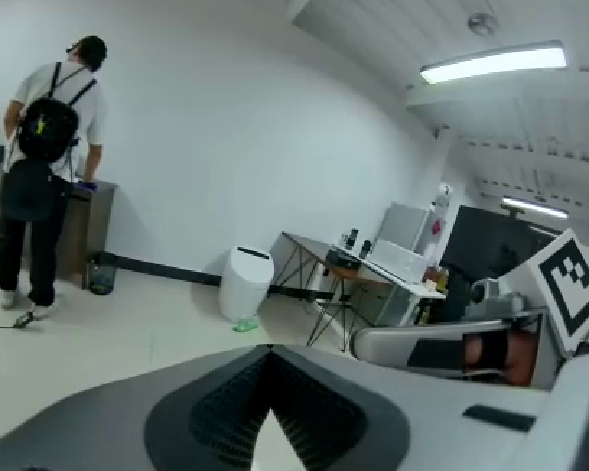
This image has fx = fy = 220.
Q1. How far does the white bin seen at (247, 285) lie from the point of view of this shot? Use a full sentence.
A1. In this image, the depth of the white bin seen at (247, 285) is roughly 151.3cm.

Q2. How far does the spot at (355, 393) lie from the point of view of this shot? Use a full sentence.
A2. In this image, the depth of the spot at (355, 393) is roughly 6.5cm.

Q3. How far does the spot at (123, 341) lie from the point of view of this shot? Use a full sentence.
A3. In this image, the depth of the spot at (123, 341) is roughly 96.9cm.

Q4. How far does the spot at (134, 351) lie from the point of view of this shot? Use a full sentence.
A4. In this image, the depth of the spot at (134, 351) is roughly 95.5cm.

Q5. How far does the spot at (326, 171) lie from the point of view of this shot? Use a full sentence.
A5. In this image, the depth of the spot at (326, 171) is roughly 223.8cm.

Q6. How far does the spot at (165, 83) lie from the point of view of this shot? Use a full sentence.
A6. In this image, the depth of the spot at (165, 83) is roughly 136.2cm.

